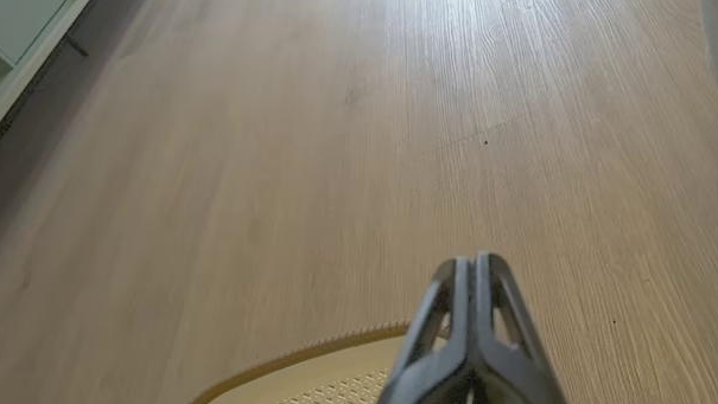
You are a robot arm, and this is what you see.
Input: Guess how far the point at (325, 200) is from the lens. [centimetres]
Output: 88
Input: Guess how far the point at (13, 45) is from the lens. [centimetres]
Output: 153
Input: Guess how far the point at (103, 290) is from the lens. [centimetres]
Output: 105
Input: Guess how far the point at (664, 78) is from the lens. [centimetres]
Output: 67
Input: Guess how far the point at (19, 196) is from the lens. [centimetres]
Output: 153
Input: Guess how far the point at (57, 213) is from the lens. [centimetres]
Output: 135
